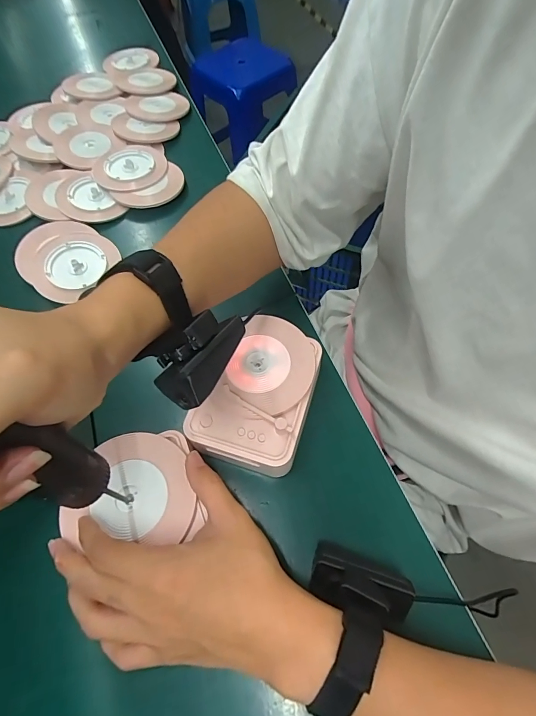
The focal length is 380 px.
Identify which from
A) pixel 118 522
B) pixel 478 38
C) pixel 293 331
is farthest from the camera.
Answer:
pixel 293 331

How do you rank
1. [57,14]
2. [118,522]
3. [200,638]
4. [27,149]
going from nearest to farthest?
[200,638], [118,522], [27,149], [57,14]

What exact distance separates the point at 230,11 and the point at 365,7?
212.4 cm

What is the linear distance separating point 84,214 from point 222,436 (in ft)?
1.196

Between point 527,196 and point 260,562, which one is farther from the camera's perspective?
point 260,562

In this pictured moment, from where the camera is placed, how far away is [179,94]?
62.6 cm

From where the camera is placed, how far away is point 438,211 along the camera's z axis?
0.222 meters

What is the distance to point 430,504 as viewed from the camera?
0.435 meters

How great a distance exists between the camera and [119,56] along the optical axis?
676 mm

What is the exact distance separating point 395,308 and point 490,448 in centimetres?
17.3

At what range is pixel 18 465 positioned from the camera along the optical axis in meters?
0.153

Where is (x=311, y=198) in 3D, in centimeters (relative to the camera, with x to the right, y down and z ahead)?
(3.3, -12.3, 29.1)

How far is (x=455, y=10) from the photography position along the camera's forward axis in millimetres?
169

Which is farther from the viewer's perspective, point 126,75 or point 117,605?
point 126,75

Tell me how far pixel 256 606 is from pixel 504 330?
0.750ft

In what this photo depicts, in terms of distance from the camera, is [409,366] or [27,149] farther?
[27,149]

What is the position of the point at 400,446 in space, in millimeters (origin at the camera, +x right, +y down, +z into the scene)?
(133, 89, 377)

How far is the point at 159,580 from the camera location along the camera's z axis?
0.759ft

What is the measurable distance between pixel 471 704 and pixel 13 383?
29.1 centimetres

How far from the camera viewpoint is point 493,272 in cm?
21.3

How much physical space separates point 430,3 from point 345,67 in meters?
0.059

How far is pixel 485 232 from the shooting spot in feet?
0.666

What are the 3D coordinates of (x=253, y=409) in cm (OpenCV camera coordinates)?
(-1.2, 4.4, 32.2)
